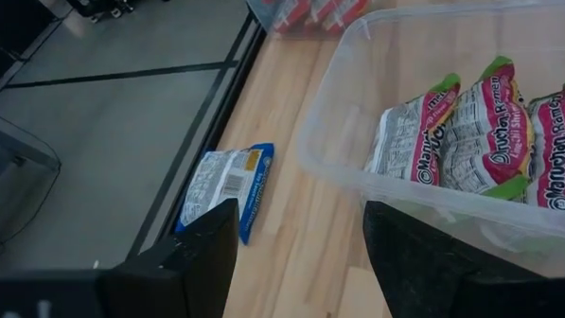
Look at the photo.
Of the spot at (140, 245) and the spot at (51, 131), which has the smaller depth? The spot at (140, 245)
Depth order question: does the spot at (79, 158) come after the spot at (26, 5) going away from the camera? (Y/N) N
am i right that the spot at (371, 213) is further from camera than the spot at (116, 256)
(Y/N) N
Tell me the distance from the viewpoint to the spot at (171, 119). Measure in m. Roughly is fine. 2.1 m
